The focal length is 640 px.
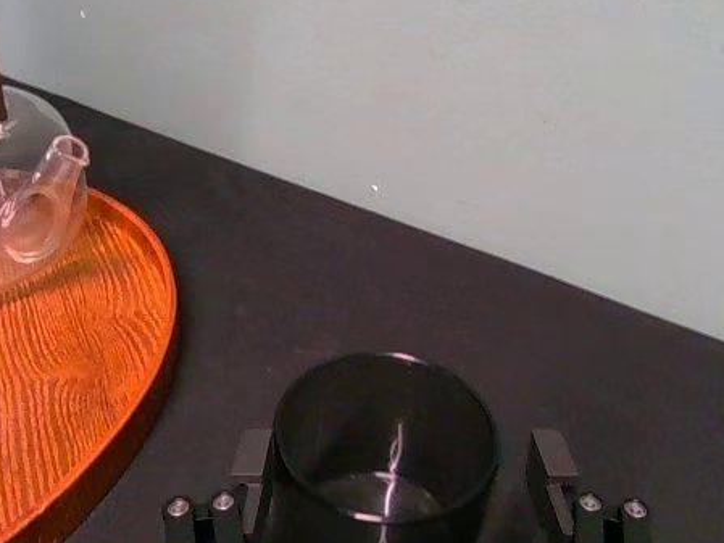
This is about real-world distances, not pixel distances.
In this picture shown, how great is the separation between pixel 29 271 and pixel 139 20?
0.267 meters

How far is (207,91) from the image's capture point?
1.562ft

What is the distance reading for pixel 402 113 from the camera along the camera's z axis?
0.393 m

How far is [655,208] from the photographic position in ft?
1.091

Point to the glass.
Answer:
(384,468)

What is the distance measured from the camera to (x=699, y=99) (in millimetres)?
300

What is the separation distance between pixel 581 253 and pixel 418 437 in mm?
203

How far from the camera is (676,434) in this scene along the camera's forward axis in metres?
0.268

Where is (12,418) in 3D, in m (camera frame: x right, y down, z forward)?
(-0.134, 0.056, 0.246)

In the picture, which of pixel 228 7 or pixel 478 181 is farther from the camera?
pixel 228 7

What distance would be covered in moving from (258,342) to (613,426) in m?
0.162

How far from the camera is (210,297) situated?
32.8 cm

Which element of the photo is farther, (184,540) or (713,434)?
(713,434)

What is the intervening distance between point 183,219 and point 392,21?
175 mm

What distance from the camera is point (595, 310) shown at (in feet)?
1.123

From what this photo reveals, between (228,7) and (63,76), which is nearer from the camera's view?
(228,7)

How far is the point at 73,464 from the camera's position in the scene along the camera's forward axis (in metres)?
0.229

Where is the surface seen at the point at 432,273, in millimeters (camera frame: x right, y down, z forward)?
(40, 1, 362)
